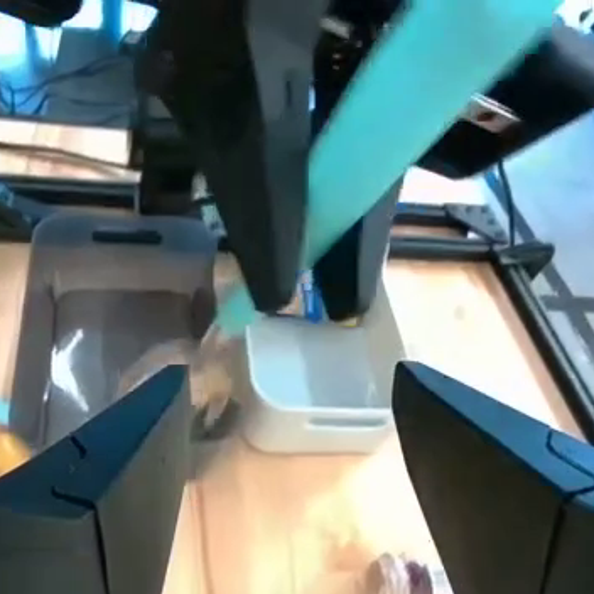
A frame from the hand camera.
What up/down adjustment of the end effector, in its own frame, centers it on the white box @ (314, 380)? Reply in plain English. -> The TCP, moving up or down in the gripper's frame to center on the white box @ (314, 380), needs to go 0.171 m down.
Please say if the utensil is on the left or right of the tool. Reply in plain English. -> To reach the utensil, the hand has to go right.
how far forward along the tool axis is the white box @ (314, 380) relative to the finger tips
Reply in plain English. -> Measured along the approach axis, the fingertips are short of the white box by 0.318 m.
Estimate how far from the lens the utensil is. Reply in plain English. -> From the viewpoint of this photo, the utensil is 0.097 m away.
